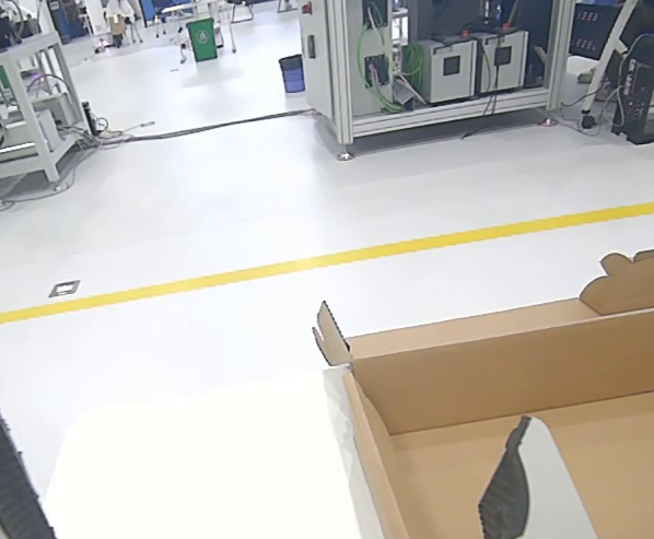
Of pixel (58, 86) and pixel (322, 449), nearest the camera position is pixel (322, 449).
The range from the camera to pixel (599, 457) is 0.37 metres.
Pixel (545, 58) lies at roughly 3.22 metres from the camera.
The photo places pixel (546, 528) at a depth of 0.09 metres.
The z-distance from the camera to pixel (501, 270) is 1.98 metres.
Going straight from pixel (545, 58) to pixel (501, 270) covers 1.75 metres.
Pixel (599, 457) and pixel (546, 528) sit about 0.32 metres from each other.
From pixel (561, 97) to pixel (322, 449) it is 3.48 metres.
